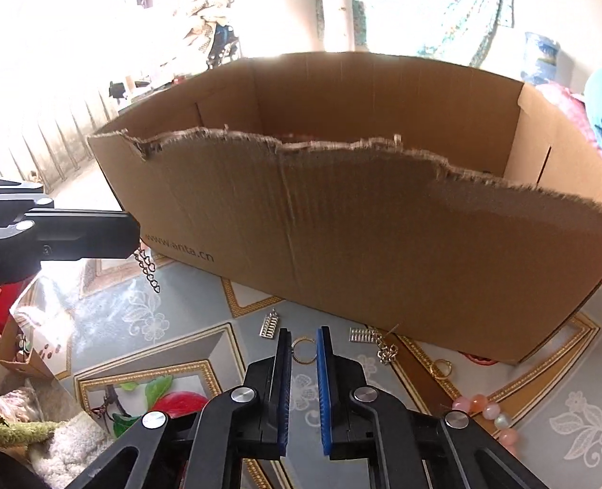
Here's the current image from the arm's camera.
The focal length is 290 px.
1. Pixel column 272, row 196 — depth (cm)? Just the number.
10.3
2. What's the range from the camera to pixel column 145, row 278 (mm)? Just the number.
187
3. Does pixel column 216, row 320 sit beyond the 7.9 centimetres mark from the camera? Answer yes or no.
Yes
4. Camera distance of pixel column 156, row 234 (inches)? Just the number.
6.9
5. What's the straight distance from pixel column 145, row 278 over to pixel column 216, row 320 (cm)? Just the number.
7.3
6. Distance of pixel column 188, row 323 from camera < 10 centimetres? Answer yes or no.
No
